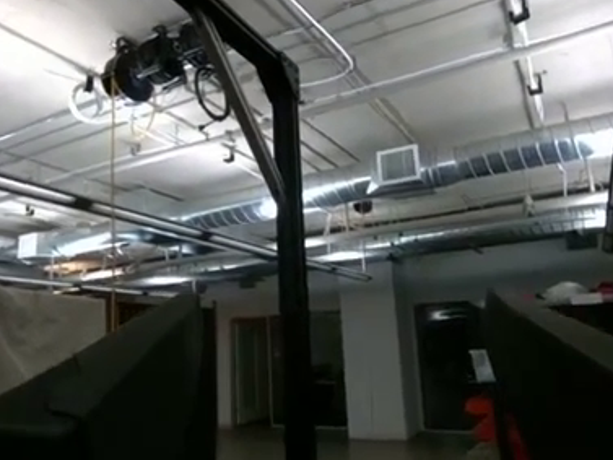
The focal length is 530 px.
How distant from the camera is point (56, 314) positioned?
2417 millimetres

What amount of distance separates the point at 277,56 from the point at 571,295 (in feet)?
14.585

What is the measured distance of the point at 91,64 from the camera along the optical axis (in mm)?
2955

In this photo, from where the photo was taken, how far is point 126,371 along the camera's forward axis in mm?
70

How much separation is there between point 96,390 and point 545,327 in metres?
0.069

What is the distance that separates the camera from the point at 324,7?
8.724ft

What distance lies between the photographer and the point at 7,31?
2.592 metres

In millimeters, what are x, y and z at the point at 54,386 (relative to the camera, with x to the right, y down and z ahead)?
(-32, 20, 65)

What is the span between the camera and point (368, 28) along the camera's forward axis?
9.370 feet

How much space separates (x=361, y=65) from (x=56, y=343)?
2.296 m

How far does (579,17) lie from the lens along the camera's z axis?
2.825 metres

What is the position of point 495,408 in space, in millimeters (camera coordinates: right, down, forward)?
(972, 924, 2733)

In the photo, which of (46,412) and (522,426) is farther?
(522,426)

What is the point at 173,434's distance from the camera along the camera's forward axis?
8.7 cm

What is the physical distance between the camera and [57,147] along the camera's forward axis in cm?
380.2

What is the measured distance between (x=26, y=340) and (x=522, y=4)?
2.862 meters

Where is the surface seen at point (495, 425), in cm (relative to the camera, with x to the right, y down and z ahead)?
(97.2, 100.8, 273.3)

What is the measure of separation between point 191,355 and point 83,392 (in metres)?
0.033

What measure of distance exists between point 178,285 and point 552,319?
542.9 cm
